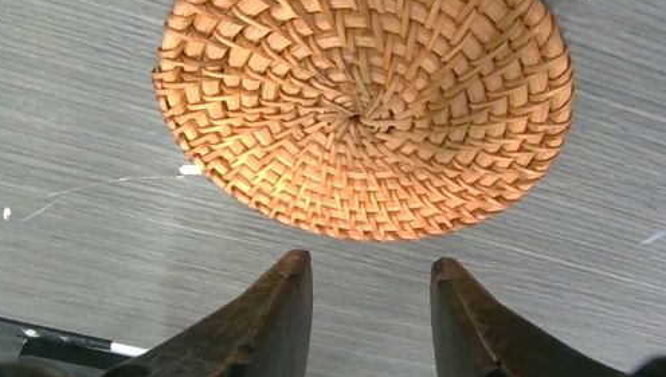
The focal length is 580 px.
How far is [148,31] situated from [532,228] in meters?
0.13

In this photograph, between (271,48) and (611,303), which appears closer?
(271,48)

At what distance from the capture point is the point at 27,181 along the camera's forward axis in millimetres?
203

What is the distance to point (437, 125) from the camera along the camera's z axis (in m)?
0.15

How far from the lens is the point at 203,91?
0.505 feet

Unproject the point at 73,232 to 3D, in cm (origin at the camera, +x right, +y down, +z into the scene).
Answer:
(-9.6, 1.7, 22.4)

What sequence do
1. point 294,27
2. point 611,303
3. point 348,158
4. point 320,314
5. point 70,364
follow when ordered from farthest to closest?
point 70,364
point 320,314
point 611,303
point 348,158
point 294,27

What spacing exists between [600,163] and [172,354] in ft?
0.42

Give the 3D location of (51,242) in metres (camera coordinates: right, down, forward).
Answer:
(-0.107, 0.021, 0.231)

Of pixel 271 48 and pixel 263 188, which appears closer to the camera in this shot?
pixel 271 48

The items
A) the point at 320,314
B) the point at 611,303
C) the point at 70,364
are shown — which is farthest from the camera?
the point at 70,364

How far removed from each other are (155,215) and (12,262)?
81mm

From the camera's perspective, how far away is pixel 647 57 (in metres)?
0.13

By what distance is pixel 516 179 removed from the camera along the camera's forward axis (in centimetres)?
16.2

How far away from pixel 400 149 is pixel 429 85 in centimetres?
2.5

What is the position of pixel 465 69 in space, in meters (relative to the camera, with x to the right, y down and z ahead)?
(0.032, -0.028, 0.136)

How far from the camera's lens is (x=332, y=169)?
0.17m

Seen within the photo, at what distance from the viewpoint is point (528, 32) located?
0.12 metres

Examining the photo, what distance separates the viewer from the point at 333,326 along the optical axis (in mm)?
259

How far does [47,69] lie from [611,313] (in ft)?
0.70

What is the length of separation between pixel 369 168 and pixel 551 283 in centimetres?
9.3

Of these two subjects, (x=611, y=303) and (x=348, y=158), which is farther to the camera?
(x=611, y=303)

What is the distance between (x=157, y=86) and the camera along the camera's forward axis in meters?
0.15
